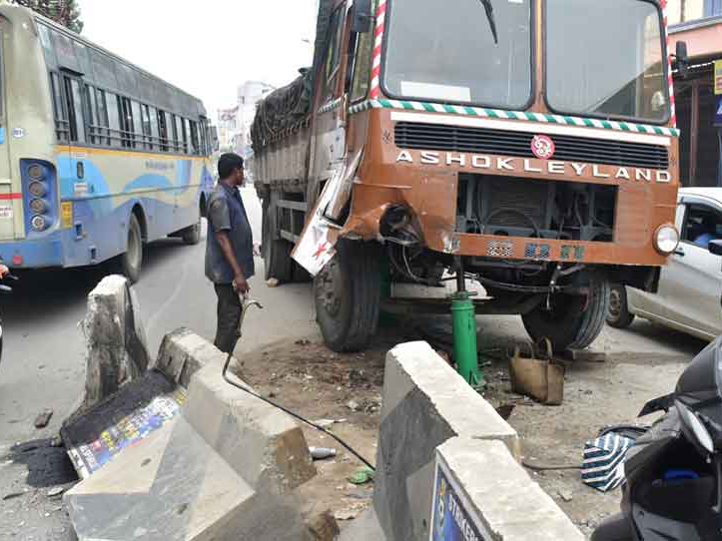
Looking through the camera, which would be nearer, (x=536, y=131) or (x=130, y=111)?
(x=536, y=131)

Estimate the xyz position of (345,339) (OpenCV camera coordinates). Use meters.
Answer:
(-0.13, 0.58, 5.95)

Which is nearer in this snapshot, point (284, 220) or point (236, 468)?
point (236, 468)

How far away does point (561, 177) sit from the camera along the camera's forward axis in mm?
5042

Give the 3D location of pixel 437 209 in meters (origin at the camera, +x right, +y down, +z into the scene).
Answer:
(0.53, -0.42, 4.88)

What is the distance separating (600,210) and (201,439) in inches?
139

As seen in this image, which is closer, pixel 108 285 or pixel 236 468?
pixel 236 468

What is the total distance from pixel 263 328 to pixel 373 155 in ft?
10.4

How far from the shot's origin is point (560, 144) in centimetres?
510

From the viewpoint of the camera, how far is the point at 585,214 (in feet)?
17.8

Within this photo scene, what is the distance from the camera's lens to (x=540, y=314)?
6.71 metres

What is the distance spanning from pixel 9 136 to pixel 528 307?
5.46m

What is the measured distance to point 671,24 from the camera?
1484 centimetres

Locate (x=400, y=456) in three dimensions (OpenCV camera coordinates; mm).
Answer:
(153, 715, 2736)

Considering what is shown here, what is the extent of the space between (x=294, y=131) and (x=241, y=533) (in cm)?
622

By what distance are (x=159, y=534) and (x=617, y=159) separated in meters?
4.01

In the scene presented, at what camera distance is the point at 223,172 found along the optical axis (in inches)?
220

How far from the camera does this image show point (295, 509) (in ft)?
9.33

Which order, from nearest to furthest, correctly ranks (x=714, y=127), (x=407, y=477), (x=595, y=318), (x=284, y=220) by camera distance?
(x=407, y=477) < (x=595, y=318) < (x=284, y=220) < (x=714, y=127)

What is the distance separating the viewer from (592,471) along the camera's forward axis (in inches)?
151

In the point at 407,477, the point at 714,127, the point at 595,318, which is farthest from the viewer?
the point at 714,127

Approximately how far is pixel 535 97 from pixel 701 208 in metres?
2.72

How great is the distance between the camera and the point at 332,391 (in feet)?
17.6
